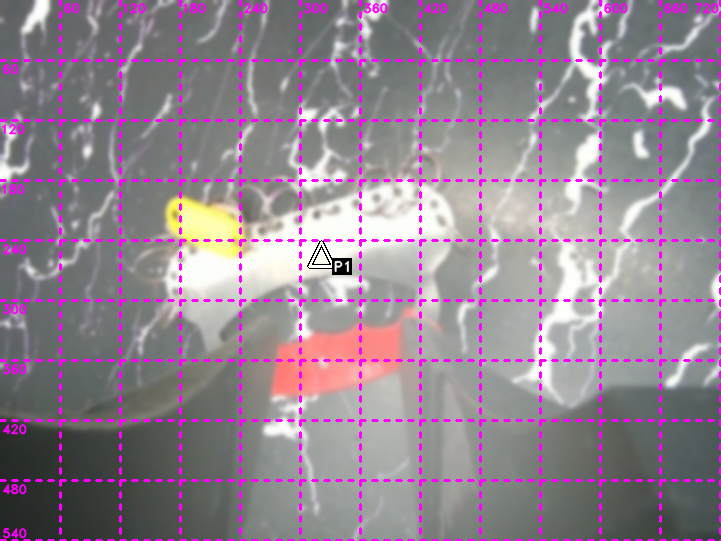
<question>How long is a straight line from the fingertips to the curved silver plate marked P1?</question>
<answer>7.2 cm</answer>
